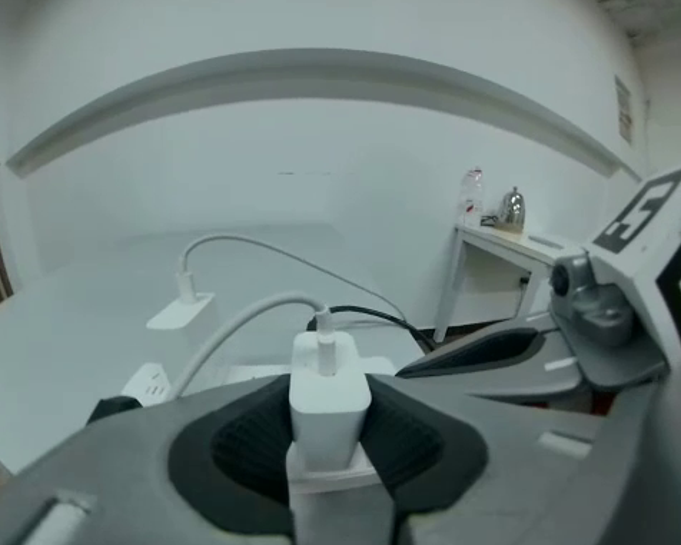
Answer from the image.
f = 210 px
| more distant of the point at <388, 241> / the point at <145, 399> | The point at <388, 241> |
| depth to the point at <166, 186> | 34.0 in |
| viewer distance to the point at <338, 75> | 30.8 in |
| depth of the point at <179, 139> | 31.3 in |
